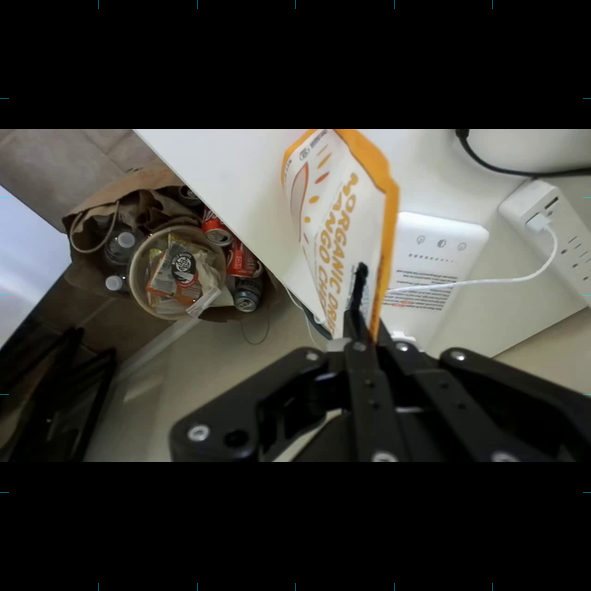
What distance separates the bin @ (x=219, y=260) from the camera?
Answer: 73.4 centimeters
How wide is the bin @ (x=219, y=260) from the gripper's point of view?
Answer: 19.5 centimeters
